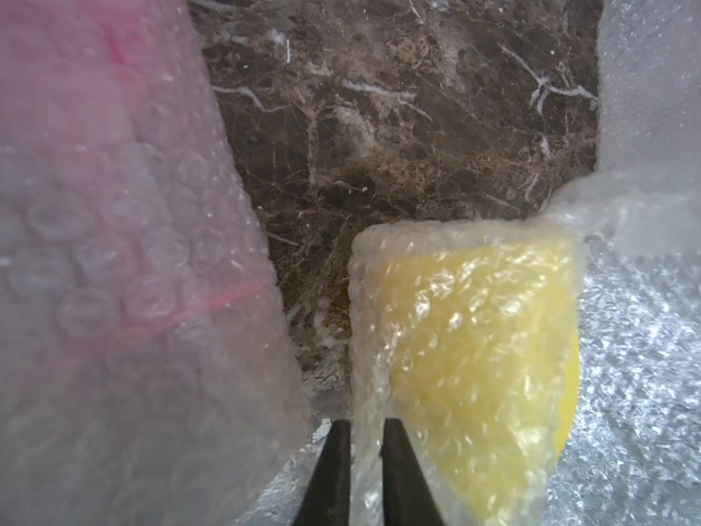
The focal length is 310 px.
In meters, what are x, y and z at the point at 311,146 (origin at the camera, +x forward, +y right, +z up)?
(0.168, -0.021, 0.059)

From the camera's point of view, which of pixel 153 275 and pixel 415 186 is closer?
pixel 153 275

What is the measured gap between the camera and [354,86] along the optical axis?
17.9 cm

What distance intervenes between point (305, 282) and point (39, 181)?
10.6 cm

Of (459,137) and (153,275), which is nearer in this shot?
(153,275)

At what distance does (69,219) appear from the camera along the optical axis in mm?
65

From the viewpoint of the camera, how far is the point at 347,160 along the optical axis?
174 millimetres

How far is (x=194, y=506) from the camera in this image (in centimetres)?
7.3

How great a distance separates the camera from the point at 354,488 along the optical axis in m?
0.120

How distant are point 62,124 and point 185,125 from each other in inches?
0.95

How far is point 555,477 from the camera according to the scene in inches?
7.88

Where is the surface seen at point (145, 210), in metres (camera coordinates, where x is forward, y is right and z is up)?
(0.073, -0.047, 0.011)

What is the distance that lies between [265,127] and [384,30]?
99mm

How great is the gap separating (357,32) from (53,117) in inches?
6.60

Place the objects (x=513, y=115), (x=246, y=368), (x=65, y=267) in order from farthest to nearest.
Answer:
(x=513, y=115) → (x=246, y=368) → (x=65, y=267)

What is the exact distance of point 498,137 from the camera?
21.1 cm

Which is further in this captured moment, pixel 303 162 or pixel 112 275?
pixel 303 162

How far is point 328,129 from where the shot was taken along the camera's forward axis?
17.2 cm

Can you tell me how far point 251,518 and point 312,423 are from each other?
0.045 meters

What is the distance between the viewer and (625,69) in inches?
9.12

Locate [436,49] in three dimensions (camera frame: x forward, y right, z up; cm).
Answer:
(20.1, 5.8, 13.2)

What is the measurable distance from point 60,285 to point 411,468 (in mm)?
84

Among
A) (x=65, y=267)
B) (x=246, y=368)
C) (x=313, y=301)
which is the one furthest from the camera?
(x=313, y=301)
